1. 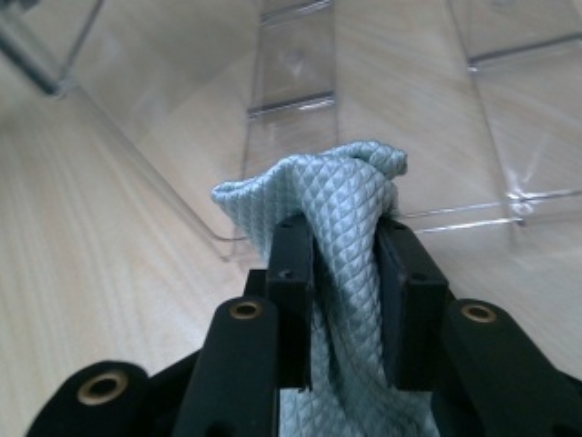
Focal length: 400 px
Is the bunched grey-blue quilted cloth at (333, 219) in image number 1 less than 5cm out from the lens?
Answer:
Nope
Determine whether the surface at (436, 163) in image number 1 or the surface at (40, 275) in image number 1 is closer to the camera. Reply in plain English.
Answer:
The nearer one is the surface at (436, 163) in image number 1.
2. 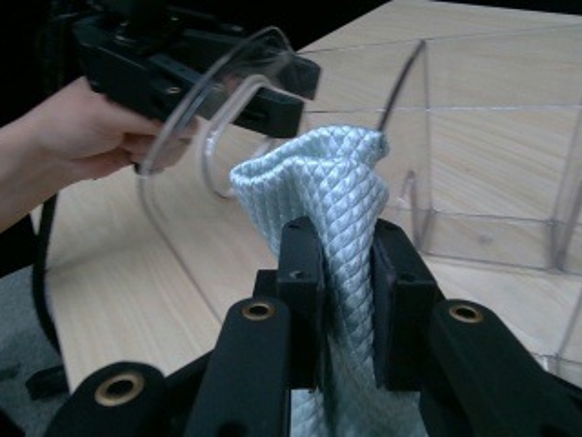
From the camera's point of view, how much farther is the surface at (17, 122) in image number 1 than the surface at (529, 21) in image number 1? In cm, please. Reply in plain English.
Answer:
The surface at (17, 122) in image number 1 is farther by 7.8cm.
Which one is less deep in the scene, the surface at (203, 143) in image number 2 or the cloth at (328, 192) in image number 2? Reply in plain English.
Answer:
the cloth at (328, 192) in image number 2
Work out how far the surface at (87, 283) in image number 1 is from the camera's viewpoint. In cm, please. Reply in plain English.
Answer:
About 16.4cm from the camera.
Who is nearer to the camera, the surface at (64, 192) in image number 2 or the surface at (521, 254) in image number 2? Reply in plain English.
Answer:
The surface at (521, 254) in image number 2, it seems.
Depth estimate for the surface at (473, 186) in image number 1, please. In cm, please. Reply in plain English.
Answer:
Estimated at 13.7cm.
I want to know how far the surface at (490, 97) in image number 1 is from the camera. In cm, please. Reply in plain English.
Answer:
It's 15.6cm away.
